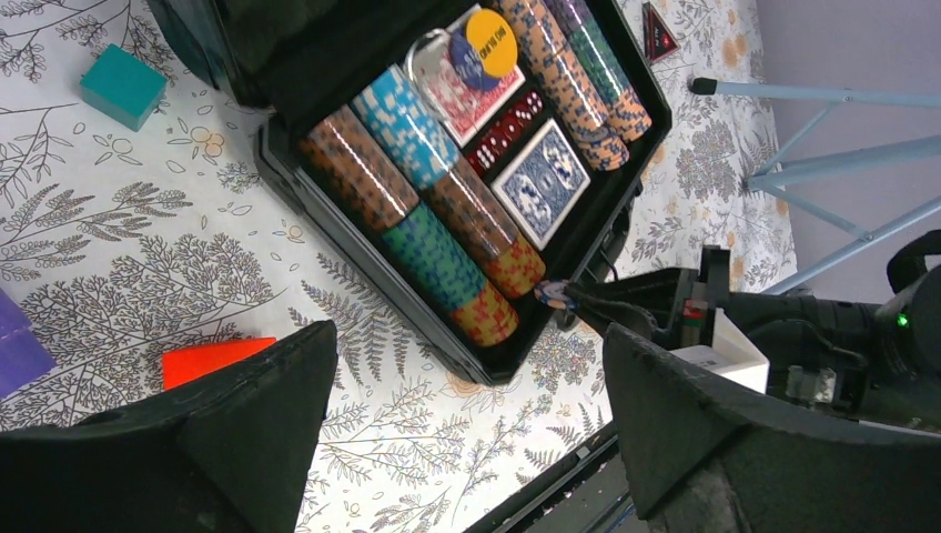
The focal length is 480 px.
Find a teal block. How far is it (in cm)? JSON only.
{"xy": [122, 83], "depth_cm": 21.9}
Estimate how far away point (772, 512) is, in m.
0.064
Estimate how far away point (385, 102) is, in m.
0.282
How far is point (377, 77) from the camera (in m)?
0.281
